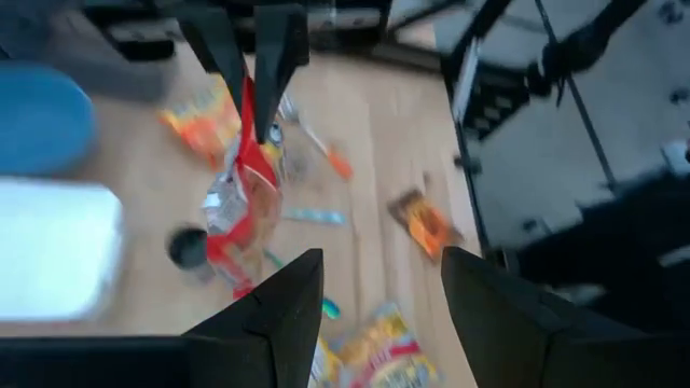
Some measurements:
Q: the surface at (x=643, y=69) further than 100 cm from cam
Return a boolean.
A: true
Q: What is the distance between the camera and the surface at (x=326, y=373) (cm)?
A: I'd estimate 42.2 cm.
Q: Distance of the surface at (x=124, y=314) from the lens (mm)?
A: Depth: 413 mm.
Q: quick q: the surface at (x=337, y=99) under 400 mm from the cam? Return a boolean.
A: false
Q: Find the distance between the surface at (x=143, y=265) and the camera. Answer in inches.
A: Estimated at 17.4 in.
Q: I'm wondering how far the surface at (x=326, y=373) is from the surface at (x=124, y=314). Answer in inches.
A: The distance is about 9.9 in.
